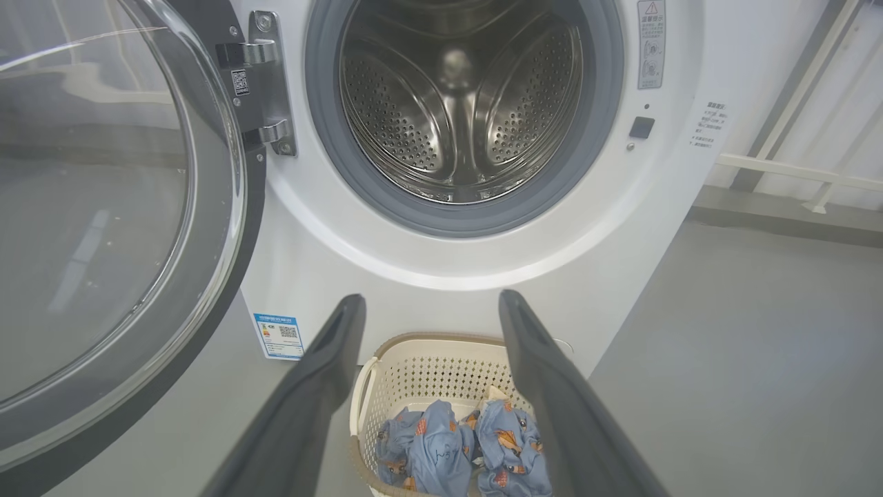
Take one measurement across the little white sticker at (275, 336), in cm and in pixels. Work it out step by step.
True span ≈ 6.6 cm
Edge pixels: (259, 336), (300, 336)
Apparent span = 300 - 259 = 41 px
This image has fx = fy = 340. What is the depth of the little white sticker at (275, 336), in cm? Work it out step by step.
Depth = focal length × true span / apparent span = 340 × 6.6 / 41 = 54.7 cm
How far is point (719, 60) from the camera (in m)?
0.31
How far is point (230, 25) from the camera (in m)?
0.27
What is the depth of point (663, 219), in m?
0.41
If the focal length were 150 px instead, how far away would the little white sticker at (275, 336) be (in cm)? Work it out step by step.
Depth = focal length × true span / apparent span = 150 × 6.6 / 41 = 24.1 cm
